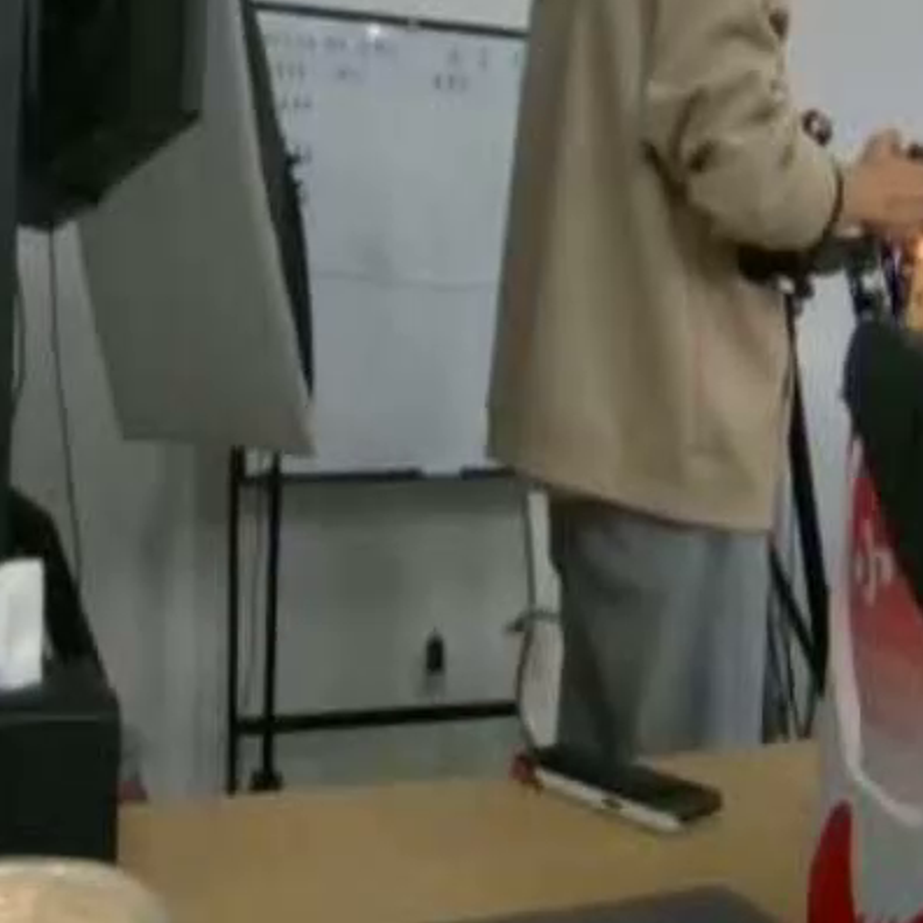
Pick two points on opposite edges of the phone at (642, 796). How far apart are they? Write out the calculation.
Actual size ~ 14.8 cm
Endpoints: (528, 761), (707, 816)
Apparent size = sqrt((707 - 528)**2 + (816 - 761)**2) = 187 px
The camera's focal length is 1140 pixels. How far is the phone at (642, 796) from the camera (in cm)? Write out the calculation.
Distance from the camera = focal length * actual size / apparent size = 1140 * 14.8 / 187 = 90.2 cm
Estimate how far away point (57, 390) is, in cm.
292.6
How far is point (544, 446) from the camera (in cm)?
151.2
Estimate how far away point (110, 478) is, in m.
3.148
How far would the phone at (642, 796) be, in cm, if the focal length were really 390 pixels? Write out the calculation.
Distance from the camera = focal length * actual size / apparent size = 390 * 14.8 / 187 = 30.9 cm
